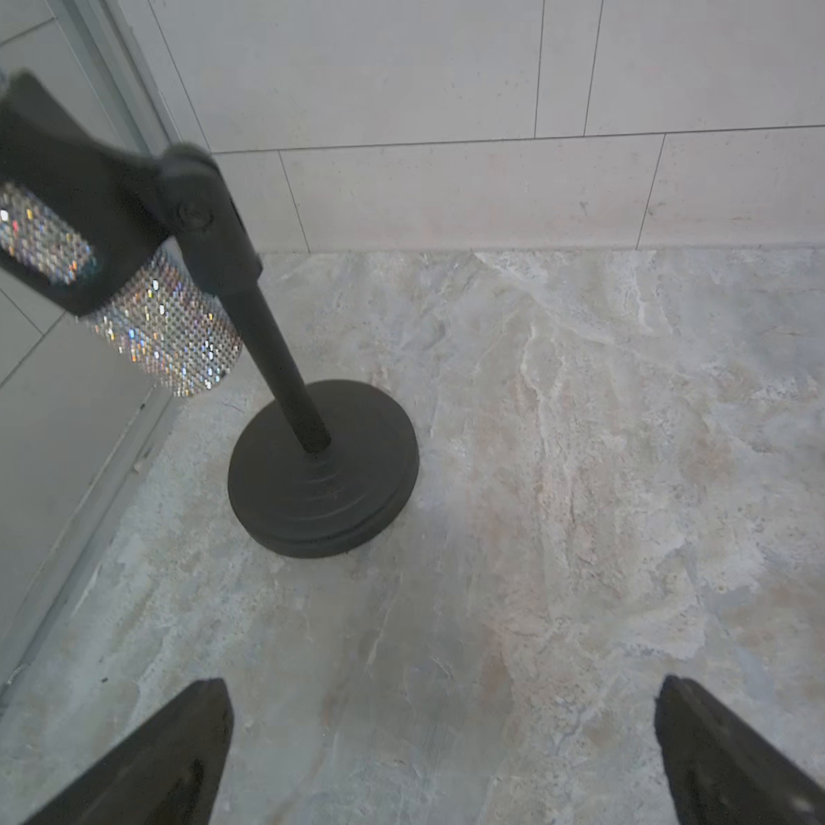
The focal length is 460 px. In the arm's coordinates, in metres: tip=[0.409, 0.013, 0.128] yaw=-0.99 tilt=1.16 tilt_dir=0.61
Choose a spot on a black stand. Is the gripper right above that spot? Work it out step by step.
Black stand: at (322, 485)
Spot straight below the gripper: (470, 760)
Offset right in the picture ≈ -0.073 m
Offset up in the picture ≈ 0.110 m
Picture right, in the arm's axes = (cos(yaw), sin(yaw)) = (cos(-0.99), sin(-0.99)) = (0.549, -0.836)
Picture up, in the arm's axes = (-sin(yaw), cos(yaw)) = (0.836, 0.549)
Move = offset right * picture right + offset up * picture up = -0.073 * (0.549, -0.836) + 0.110 * (0.836, 0.549) = (0.052, 0.121) m
Target = tip + move = (0.409, 0.013) + (0.052, 0.121) = (0.461, 0.134) m
Length of the move = sqrt(0.052^2 + 0.121^2) = 0.132 m
Lined up (within 0.02 m)? 0.132 >= 0.02, so no
